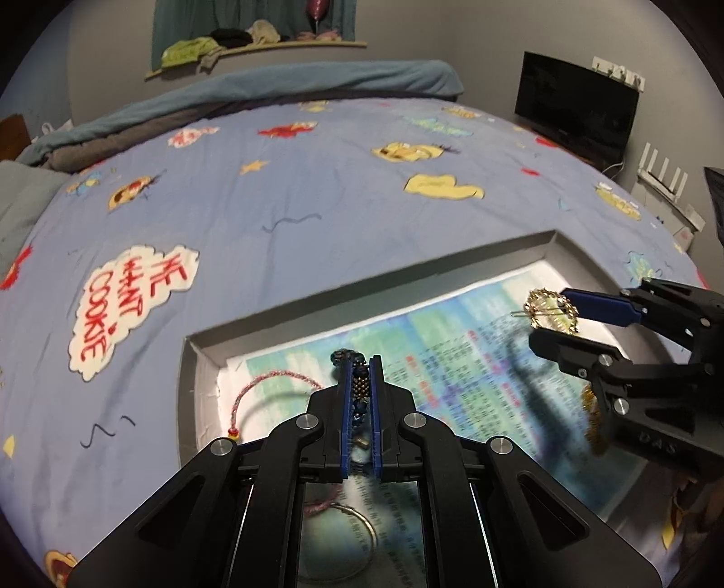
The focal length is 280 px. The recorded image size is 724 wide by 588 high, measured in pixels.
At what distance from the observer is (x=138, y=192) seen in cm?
33.0

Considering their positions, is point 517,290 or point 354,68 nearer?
point 517,290

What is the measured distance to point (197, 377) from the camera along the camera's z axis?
12.8 centimetres

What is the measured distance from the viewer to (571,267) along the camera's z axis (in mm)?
192

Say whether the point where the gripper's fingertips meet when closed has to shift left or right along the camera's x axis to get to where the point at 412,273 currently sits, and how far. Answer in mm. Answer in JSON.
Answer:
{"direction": "right", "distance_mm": 31}

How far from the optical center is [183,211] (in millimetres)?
277

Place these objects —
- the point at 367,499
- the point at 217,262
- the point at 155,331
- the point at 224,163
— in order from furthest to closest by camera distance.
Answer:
the point at 224,163 > the point at 217,262 > the point at 155,331 > the point at 367,499

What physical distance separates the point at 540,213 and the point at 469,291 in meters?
0.201

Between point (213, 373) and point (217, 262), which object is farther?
point (217, 262)

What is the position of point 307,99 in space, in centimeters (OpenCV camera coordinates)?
(-18.6, -68.7, 76.7)

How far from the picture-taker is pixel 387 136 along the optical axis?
459 mm

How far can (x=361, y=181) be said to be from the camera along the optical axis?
0.313 meters

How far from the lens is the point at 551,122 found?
1.010 meters

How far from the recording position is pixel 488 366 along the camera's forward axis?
0.507 ft

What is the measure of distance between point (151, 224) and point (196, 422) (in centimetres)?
27.7

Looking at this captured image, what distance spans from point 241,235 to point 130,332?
13.5 centimetres

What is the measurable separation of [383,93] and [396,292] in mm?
996

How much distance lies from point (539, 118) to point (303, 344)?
67.28 inches

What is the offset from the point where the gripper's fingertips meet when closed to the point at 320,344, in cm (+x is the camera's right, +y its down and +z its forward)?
(-2.5, -0.7, 3.4)

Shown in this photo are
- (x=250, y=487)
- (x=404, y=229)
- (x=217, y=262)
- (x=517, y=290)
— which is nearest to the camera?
(x=250, y=487)

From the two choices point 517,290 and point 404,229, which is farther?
point 404,229

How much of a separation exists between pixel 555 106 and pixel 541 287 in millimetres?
1519

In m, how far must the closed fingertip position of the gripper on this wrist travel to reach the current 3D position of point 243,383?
0.071

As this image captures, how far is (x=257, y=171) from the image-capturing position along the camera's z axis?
0.346 m

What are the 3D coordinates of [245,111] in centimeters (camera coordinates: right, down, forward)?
(-38.2, -61.6, 70.5)

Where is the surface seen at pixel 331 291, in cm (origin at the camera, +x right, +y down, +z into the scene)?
(-1.7, -0.4, 15.4)

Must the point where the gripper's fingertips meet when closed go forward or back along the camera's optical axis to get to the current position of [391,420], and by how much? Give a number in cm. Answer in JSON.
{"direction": "back", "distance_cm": 5.2}
